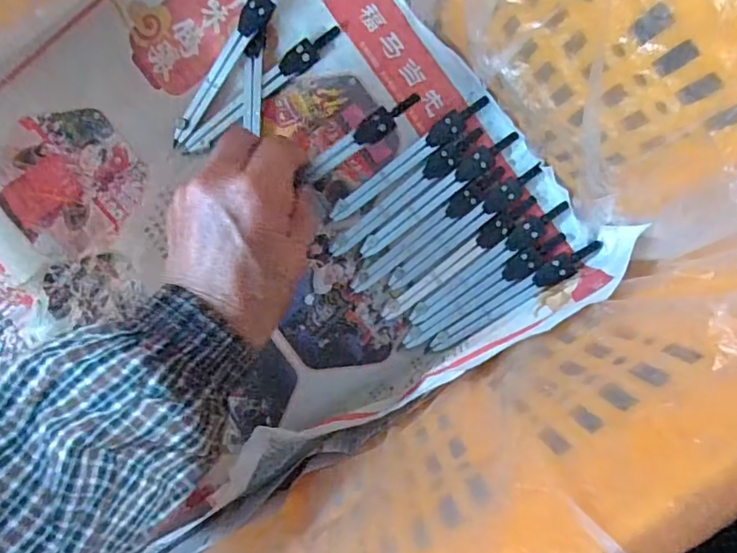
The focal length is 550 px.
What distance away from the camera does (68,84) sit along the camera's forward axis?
0.33m

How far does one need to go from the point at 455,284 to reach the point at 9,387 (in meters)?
0.23

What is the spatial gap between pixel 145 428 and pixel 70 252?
172 mm

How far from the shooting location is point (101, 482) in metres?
0.21

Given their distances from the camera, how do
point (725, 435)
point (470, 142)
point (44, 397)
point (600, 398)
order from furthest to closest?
point (470, 142), point (44, 397), point (600, 398), point (725, 435)

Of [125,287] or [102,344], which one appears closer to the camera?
[102,344]

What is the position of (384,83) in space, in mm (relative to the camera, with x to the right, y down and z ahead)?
(9, -113, 328)

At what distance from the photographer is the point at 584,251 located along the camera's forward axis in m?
0.32

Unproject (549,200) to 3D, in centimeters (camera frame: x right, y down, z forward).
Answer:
(10.7, -4.4, 33.0)

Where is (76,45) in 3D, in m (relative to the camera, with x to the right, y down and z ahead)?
(-0.171, -0.134, 0.321)

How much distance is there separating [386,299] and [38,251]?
0.701 ft

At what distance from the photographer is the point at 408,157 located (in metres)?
0.33

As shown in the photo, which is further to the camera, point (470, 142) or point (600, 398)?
point (470, 142)

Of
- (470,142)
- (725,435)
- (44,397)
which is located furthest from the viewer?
(470,142)

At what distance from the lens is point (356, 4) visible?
1.067 feet

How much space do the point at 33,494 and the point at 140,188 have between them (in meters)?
0.19

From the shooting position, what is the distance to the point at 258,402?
333 millimetres

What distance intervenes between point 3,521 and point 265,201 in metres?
0.16

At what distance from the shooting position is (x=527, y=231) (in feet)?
1.06

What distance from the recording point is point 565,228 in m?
0.33

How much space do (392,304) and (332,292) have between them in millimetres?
37

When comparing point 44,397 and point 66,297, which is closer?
point 44,397

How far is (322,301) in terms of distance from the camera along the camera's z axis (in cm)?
33.9
